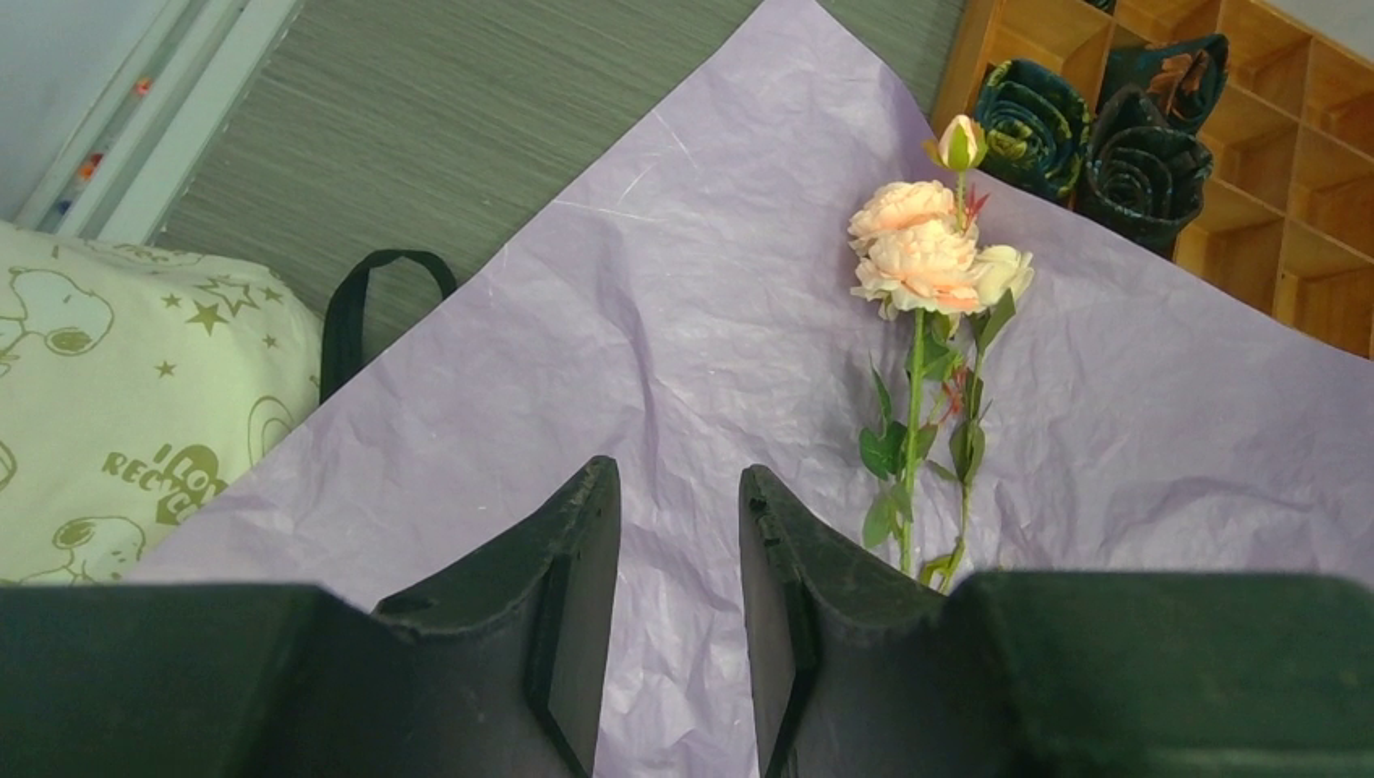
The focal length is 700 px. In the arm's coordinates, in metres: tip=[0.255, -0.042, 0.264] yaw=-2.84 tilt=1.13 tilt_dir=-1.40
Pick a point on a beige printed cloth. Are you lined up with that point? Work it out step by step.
Beige printed cloth: at (159, 341)
Going straight down, the gripper lands at: (564, 531)
Gap right in the image ≈ -0.172 m
Gap up in the image ≈ 0.068 m
Image right, in the arm's axes = (cos(yaw), sin(yaw)) = (cos(-2.84), sin(-2.84)) = (-0.955, -0.297)
Image up, in the arm's axes = (-sin(yaw), cos(yaw)) = (0.297, -0.955)
Move = gap right × image right + gap up × image up = -0.172 × (-0.955, -0.297) + 0.068 × (0.297, -0.955) = (0.184, -0.014) m
Goal = tip + move = (0.255, -0.042) + (0.184, -0.014) = (0.439, -0.056) m
Length of the move = √(0.184² + (-0.014)²) = 0.185 m
Lined up (within 0.02 m)? 0.185 ≥ 0.02, so no
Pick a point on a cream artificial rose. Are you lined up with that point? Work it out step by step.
Cream artificial rose: at (917, 271)
Going straight down, the gripper lands at: (564, 531)
Gap right in the image ≈ 0.177 m
Gap up in the image ≈ 0.138 m
Image right, in the arm's axes = (cos(yaw), sin(yaw)) = (cos(-2.84), sin(-2.84)) = (-0.955, -0.297)
Image up, in the arm's axes = (-sin(yaw), cos(yaw)) = (0.297, -0.955)
Move = gap right × image right + gap up × image up = 0.177 × (-0.955, -0.297) + 0.138 × (0.297, -0.955) = (-0.128, -0.184) m
Goal = tip + move = (0.255, -0.042) + (-0.128, -0.184) = (0.127, -0.226) m
Length of the move = √((-0.128)² + (-0.184)²) = 0.224 m
Lined up (within 0.02 m)? 0.224 ≥ 0.02, so no
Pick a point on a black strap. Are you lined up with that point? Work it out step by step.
Black strap: at (341, 352)
Going straight down, the gripper lands at: (564, 531)
Gap right in the image ≈ -0.114 m
Gap up in the image ≈ 0.081 m
Image right, in the arm's axes = (cos(yaw), sin(yaw)) = (cos(-2.84), sin(-2.84)) = (-0.955, -0.297)
Image up, in the arm's axes = (-sin(yaw), cos(yaw)) = (0.297, -0.955)
Move = gap right × image right + gap up × image up = -0.114 × (-0.955, -0.297) + 0.081 × (0.297, -0.955) = (0.133, -0.043) m
Goal = tip + move = (0.255, -0.042) + (0.133, -0.043) = (0.388, -0.085) m
Length of the move = √(0.133² + (-0.043)²) = 0.140 m
Lined up (within 0.02 m)? 0.140 ≥ 0.02, so no
